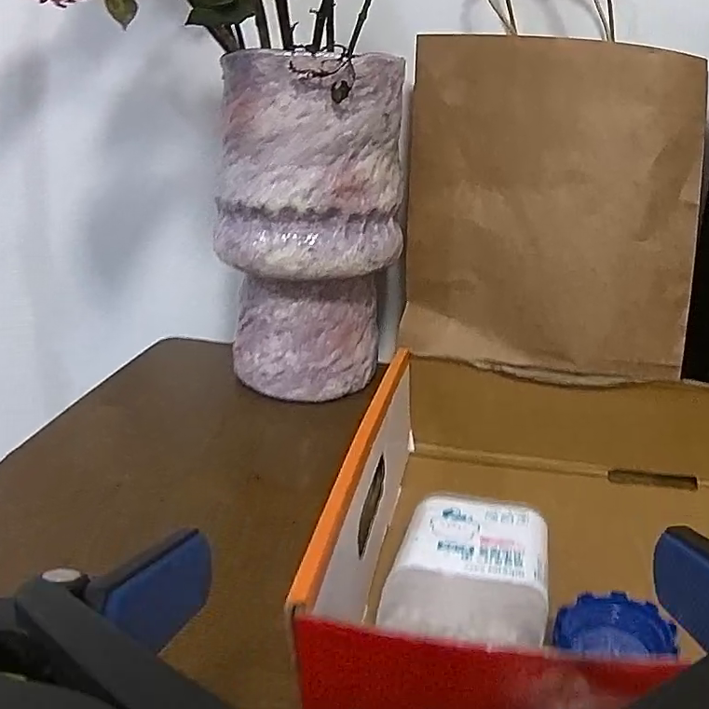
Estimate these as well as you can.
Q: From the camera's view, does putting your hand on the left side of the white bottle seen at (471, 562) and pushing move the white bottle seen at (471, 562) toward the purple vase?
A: no
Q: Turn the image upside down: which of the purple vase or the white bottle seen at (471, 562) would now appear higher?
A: the white bottle
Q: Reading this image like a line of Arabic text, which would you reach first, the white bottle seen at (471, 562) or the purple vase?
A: the white bottle
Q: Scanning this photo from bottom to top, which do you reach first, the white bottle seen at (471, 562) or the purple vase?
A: the white bottle
